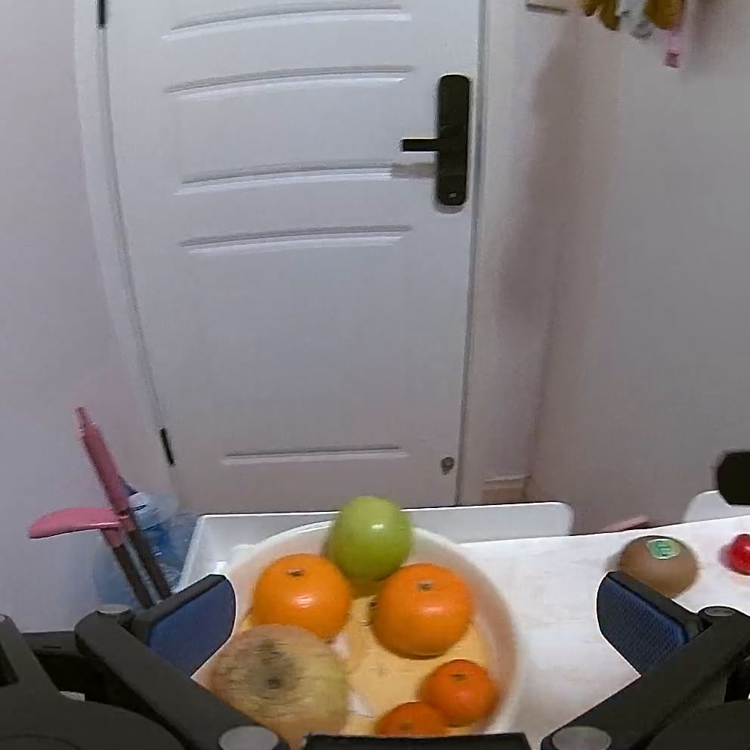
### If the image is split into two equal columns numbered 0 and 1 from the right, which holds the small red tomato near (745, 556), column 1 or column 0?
Column 0.

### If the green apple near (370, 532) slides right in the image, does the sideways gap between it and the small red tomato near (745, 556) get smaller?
Yes.

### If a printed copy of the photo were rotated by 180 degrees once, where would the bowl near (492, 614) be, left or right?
Left.

